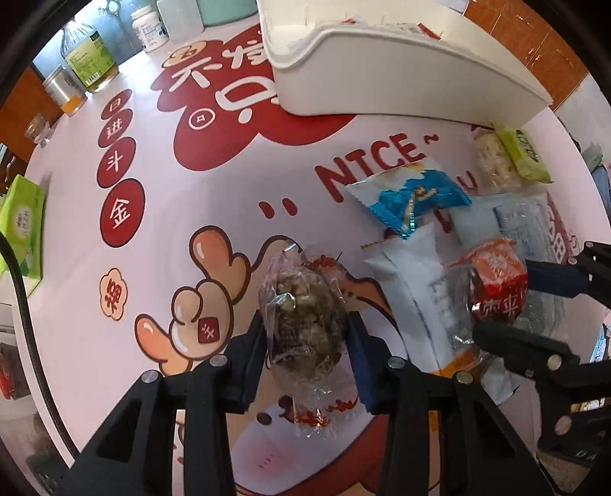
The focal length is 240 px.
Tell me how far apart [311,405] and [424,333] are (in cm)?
7.6

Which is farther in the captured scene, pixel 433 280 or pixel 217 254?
pixel 217 254

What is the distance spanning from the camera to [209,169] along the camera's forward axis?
0.506 feet

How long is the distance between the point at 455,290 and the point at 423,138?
0.132 meters

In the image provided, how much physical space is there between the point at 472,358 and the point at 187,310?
0.180 metres

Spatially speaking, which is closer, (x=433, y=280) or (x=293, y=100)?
(x=433, y=280)

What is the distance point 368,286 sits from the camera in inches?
5.38

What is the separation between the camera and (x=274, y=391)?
122 millimetres

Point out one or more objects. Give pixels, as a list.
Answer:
- clear-wrapped brown snack [306, 324]

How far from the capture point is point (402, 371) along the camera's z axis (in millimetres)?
70

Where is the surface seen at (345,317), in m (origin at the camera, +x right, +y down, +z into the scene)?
(0.019, 0.027, 0.105)

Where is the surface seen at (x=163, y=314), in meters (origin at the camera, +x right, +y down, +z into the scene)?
(-0.092, 0.036, 0.131)

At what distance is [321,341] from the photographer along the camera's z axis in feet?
0.306

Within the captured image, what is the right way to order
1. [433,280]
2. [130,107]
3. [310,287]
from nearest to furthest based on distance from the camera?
[310,287] < [433,280] < [130,107]

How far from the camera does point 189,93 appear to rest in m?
0.178

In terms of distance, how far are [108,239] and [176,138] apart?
0.103 metres

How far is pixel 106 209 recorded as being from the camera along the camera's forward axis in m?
0.148

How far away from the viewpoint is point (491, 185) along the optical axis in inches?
5.71
